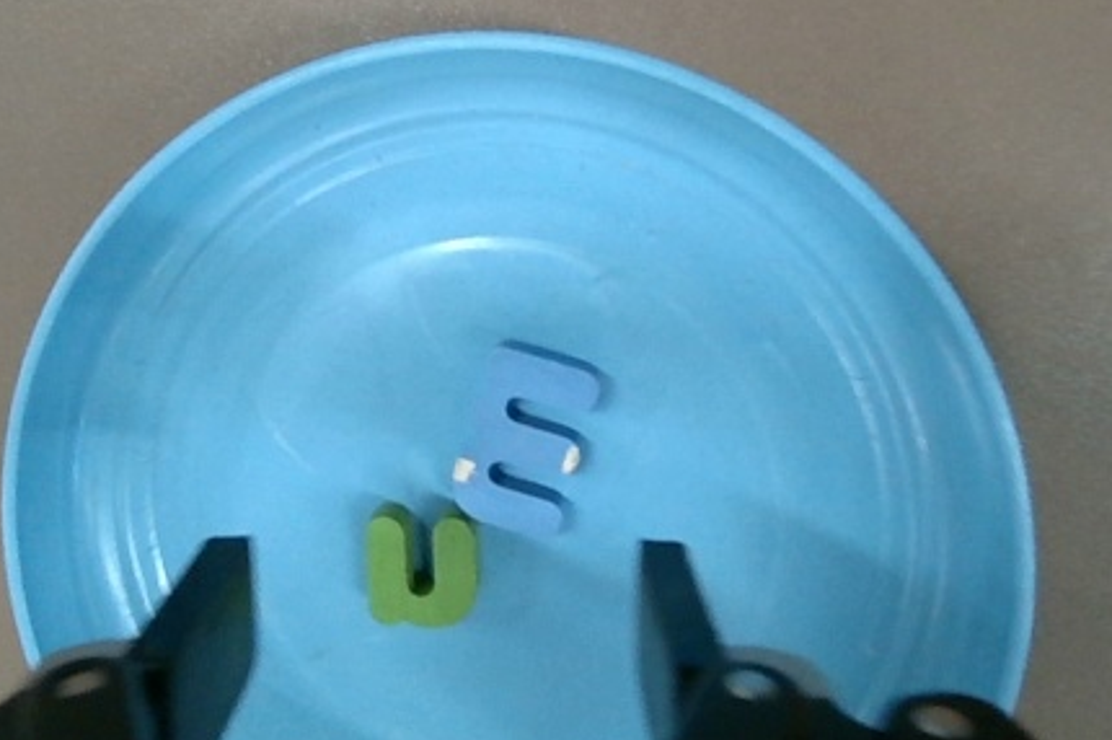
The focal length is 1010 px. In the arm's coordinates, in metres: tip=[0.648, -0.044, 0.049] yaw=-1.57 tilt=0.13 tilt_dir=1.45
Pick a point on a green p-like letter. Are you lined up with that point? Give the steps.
Green p-like letter: at (430, 596)
Spot straight below the gripper: (481, 529)
Offset right in the picture ≈ -0.012 m
Offset up in the picture ≈ -0.015 m
Picture right, in the arm's axes = (cos(yaw), sin(yaw)) = (cos(-1.57), sin(-1.57)) = (0.001, -1.000)
Picture up, in the arm's axes = (-sin(yaw), cos(yaw)) = (1.000, 0.001)
Move = offset right * picture right + offset up * picture up = -0.012 * (0.001, -1.000) + (-0.015) * (1.000, 0.001) = (-0.015, 0.012) m
New position = tip + move = (0.648, -0.044) + (-0.015, 0.012) = (0.633, -0.032) m
Distance to move = sqrt((-0.015)^2 + 0.012^2) = 0.019 m
Lined up (within 0.02 m)? 0.019 < 0.02, so yes
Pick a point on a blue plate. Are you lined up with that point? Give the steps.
Blue plate: at (265, 342)
Spot straight below the gripper: (481, 529)
Offset right in the picture ≈ -0.046 m
Offset up in the picture ≈ 0.039 m
Picture right, in the arm's axes = (cos(yaw), sin(yaw)) = (cos(-1.57), sin(-1.57)) = (0.001, -1.000)
Picture up, in the arm's axes = (-sin(yaw), cos(yaw)) = (1.000, 0.001)
Move = offset right * picture right + offset up * picture up = -0.046 * (0.001, -1.000) + 0.039 * (1.000, 0.001) = (0.039, 0.046) m
New position = tip + move = (0.648, -0.044) + (0.039, 0.046) = (0.687, 0.002) m
Distance to move = sqrt(0.039^2 + 0.046^2) = 0.060 m
Lined up (within 0.02 m)? 0.060 >= 0.02, so no
